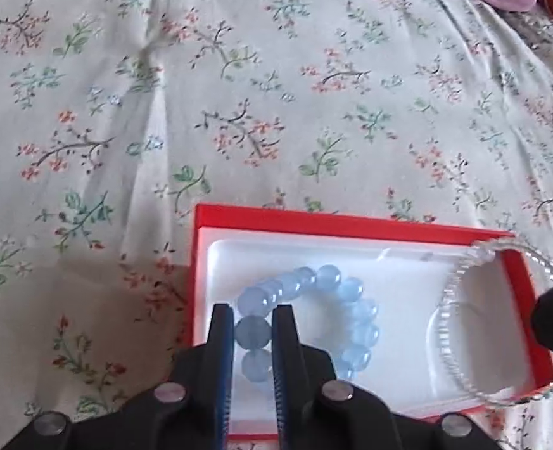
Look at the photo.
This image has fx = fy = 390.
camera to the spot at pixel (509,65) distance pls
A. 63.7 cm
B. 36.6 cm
B
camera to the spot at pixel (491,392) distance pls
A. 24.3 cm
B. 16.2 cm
B
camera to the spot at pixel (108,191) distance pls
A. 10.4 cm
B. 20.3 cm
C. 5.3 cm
B
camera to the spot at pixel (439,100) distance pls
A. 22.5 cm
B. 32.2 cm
B
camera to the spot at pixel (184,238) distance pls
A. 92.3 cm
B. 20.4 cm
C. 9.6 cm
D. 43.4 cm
B
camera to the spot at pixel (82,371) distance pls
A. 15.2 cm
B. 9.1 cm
A
